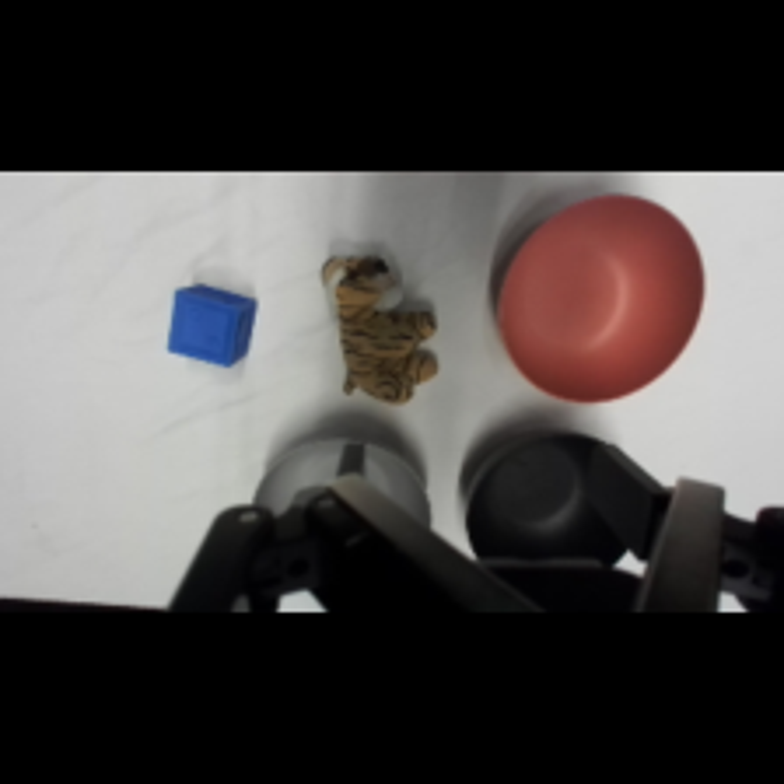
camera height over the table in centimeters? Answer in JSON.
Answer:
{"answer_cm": 42.7}
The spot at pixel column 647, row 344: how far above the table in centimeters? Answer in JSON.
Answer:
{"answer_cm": 3.3}
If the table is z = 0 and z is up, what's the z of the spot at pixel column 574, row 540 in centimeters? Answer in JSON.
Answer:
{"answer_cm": 1.7}
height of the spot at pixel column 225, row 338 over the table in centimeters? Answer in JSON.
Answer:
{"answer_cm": 4.8}
